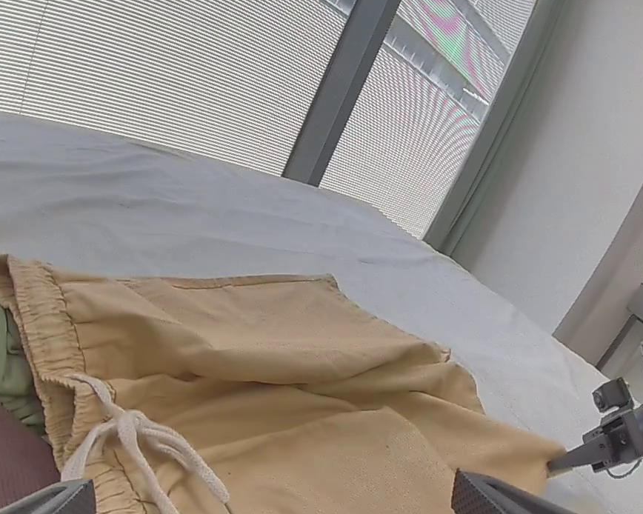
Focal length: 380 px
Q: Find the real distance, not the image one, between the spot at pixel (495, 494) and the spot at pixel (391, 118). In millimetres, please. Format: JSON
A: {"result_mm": 1789}
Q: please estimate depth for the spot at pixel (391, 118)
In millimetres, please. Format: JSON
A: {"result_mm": 1706}
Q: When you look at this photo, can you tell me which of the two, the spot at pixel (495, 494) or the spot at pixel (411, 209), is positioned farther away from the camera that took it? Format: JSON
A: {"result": "spot at pixel (411, 209)"}
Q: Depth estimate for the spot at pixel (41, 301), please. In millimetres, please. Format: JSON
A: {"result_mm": 193}
